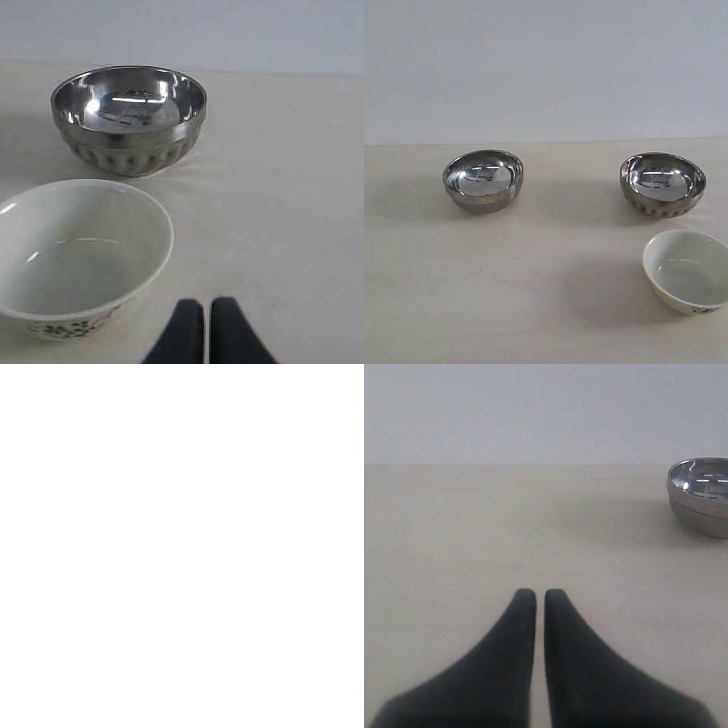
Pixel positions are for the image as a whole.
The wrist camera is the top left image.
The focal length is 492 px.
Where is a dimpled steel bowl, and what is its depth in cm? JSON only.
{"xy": [129, 117], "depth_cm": 47.9}
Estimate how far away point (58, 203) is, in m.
0.361
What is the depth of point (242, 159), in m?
0.494
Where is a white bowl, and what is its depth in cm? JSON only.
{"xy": [68, 255], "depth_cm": 36.6}
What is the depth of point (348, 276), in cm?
36.7
